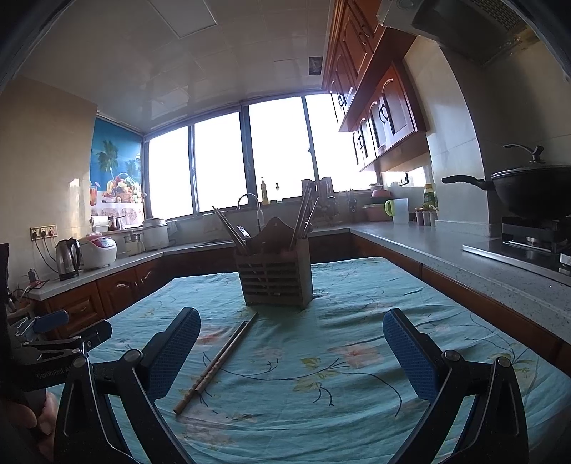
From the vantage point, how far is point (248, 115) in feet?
6.81

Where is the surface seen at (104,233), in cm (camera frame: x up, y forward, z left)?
(10.1, 139.6, 160.1)

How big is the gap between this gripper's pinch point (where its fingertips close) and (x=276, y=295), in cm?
32.3

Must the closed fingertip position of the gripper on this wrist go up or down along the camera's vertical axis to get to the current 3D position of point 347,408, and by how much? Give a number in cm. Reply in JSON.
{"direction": "down", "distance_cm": 12.0}

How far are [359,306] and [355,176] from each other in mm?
1937

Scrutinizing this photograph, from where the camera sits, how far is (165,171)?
86.41 inches

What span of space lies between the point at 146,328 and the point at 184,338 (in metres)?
0.41

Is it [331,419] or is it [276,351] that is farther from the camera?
[276,351]

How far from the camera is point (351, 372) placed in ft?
0.71

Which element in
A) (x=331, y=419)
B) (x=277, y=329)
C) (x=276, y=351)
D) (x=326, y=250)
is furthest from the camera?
(x=326, y=250)

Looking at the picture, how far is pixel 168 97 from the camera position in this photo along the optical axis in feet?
5.21

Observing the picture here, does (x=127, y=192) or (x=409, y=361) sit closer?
(x=409, y=361)

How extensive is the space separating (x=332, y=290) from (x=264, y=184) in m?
1.65

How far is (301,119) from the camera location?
2.06m

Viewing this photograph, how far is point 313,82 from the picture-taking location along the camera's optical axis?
1798mm

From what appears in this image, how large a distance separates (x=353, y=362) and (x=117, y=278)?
136.3 centimetres

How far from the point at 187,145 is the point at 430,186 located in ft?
7.91

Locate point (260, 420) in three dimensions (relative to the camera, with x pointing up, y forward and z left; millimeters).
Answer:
(-169, 161, 28)

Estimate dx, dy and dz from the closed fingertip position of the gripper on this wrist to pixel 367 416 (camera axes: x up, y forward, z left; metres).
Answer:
(-0.120, 0.016, -0.070)

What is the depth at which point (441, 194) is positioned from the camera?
778mm

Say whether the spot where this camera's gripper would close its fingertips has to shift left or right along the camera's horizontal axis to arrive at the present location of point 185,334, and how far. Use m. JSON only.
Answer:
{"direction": "left", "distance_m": 0.047}

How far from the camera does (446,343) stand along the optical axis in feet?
0.70

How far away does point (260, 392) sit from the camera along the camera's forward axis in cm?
20.4

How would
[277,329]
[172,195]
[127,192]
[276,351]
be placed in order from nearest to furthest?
[276,351] → [277,329] → [127,192] → [172,195]

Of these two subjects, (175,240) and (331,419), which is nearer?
(331,419)

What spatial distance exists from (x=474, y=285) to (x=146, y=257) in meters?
1.72

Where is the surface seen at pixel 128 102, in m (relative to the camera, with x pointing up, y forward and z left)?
(1.400, 1.370, 1.589)
